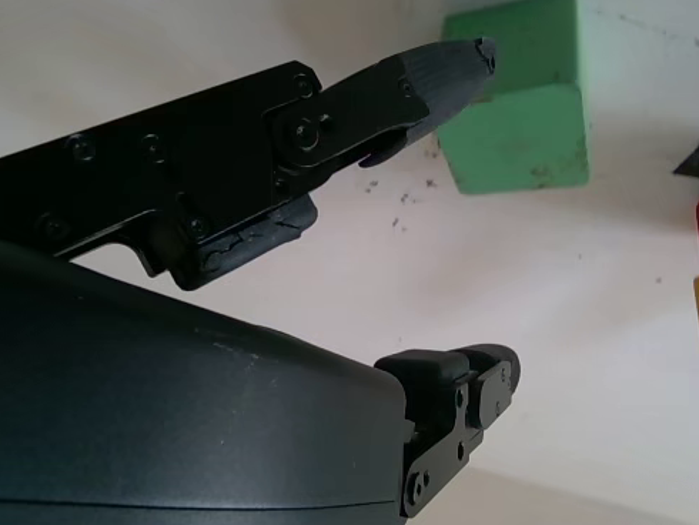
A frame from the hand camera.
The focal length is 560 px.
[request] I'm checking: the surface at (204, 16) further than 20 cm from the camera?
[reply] Yep
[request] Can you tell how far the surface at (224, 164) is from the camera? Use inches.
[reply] Roughly 3.4 in.
